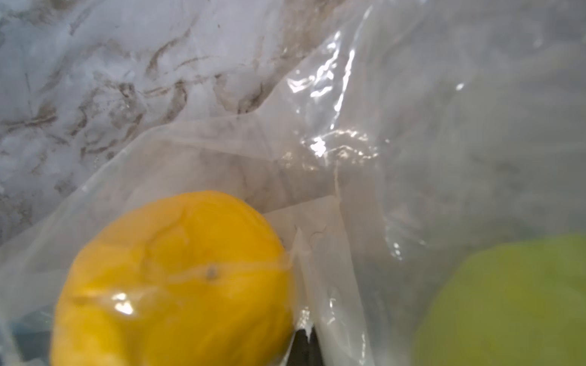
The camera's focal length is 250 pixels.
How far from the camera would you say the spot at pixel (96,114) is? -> That's 0.156 m.
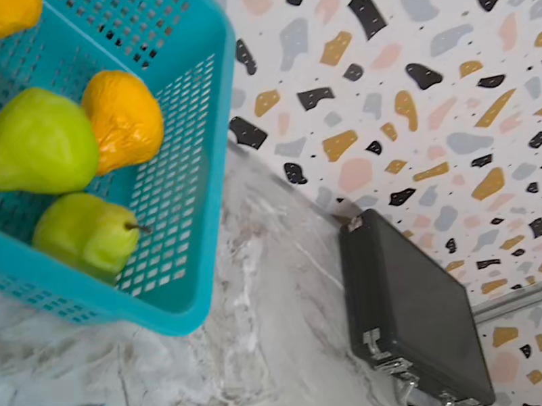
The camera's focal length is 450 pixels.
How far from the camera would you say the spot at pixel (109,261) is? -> That's 0.287 m.
